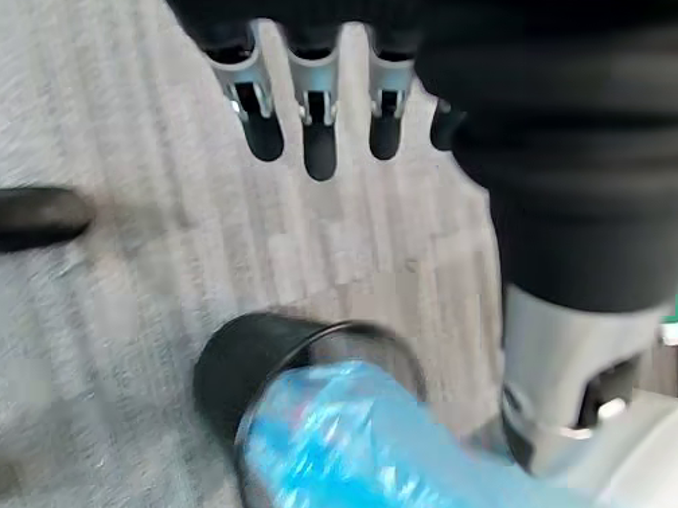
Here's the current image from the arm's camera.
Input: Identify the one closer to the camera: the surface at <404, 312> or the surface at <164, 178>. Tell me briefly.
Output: Should be the surface at <164, 178>.
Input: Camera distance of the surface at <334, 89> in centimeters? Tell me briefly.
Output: Maybe 14.5 centimeters.
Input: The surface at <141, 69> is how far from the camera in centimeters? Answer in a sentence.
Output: I'd say 52.3 centimeters.
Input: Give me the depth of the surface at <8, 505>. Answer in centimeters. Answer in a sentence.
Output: It's about 46.8 centimeters away.
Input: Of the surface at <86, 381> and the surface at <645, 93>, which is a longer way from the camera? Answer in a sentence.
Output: The surface at <86, 381> is farther.
